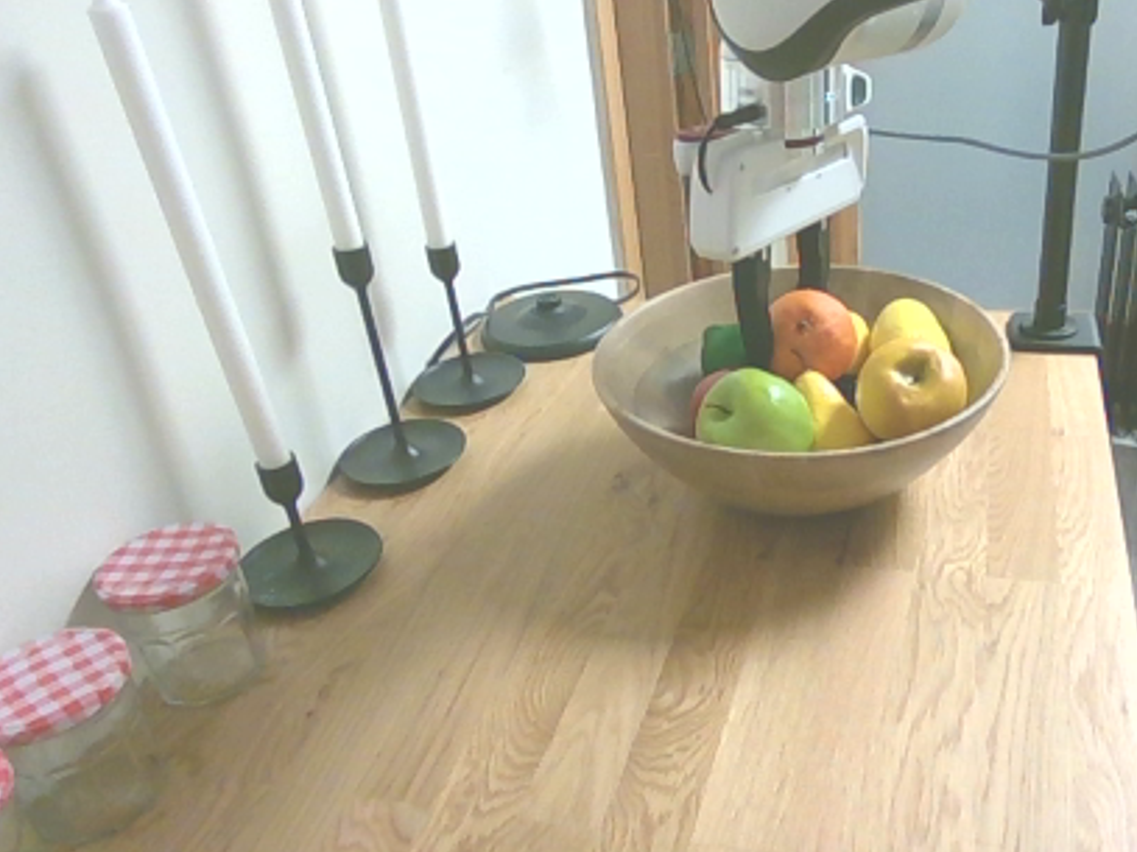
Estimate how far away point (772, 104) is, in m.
0.74
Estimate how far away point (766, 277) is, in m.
0.80
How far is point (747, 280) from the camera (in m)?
0.80
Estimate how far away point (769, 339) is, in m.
0.82
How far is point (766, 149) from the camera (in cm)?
75.0
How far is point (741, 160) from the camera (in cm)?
72.7
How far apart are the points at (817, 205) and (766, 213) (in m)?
0.07
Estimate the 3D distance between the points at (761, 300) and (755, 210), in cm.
7.3
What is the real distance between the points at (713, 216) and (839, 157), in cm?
15.5
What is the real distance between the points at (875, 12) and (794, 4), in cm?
4.5
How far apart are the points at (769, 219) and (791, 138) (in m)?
0.06
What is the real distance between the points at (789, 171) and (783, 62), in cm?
16.5
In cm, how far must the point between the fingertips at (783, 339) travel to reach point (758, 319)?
5.9
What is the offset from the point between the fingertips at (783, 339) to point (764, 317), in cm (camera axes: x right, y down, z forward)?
-1.7, -1.3, -5.6
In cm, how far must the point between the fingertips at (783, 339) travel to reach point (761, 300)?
7.2
